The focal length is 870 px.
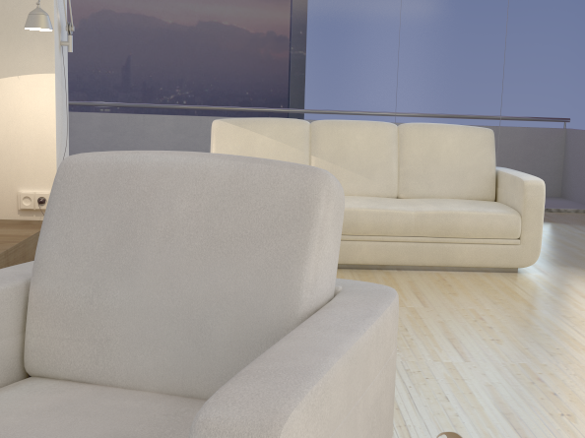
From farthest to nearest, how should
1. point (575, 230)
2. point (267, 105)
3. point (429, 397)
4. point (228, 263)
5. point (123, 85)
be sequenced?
point (267, 105)
point (123, 85)
point (575, 230)
point (429, 397)
point (228, 263)

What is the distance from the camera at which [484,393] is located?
9.78ft

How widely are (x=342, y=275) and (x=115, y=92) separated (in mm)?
8761

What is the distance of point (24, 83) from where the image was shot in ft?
18.1

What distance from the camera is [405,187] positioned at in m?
5.65

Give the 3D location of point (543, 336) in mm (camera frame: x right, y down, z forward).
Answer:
(1092, 510, 3756)

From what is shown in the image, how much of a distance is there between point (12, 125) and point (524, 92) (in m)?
4.77

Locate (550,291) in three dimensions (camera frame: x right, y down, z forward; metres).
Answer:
(1.39, 0.39, 4.68)

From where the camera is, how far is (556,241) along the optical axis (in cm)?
647

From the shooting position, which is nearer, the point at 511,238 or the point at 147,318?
the point at 147,318

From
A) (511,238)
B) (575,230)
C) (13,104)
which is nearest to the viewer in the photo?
(511,238)

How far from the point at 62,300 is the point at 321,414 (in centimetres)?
77

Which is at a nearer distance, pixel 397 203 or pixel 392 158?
pixel 397 203

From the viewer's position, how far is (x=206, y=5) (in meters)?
13.8

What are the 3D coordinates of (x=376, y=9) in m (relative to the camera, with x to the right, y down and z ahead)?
(0.77, -1.92, 8.05)

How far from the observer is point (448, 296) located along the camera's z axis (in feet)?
14.7

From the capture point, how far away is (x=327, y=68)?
26.6ft

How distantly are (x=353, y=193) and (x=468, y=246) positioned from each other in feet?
2.86

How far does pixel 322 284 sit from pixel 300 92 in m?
6.52

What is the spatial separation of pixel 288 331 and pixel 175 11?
12.4m

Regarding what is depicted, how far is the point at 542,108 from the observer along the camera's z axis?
821cm

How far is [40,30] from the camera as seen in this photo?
16.3 feet
